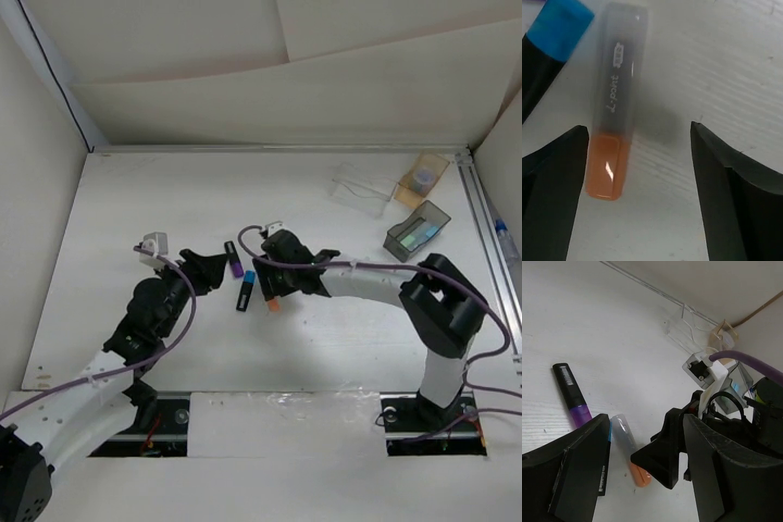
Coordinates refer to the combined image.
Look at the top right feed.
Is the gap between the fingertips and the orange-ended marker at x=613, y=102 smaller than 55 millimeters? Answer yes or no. Yes
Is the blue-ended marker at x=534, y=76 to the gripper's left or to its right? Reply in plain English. Easy: left.
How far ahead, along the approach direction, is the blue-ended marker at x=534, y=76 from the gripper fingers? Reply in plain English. I'd say 31 millimeters.
